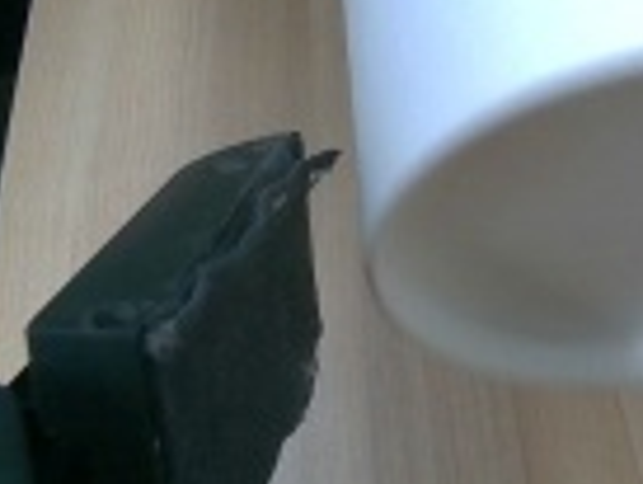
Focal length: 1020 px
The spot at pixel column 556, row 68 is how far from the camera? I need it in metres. Looks like 0.076 m.
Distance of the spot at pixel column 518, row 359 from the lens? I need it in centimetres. It's 10.8 cm away.
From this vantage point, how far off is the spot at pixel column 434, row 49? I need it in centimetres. It's 8.5 cm away.
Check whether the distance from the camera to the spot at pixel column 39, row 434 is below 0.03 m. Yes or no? No.
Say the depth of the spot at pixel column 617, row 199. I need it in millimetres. About 93 mm.
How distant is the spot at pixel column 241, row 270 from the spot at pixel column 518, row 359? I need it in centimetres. Around 3.9 cm, point to point.
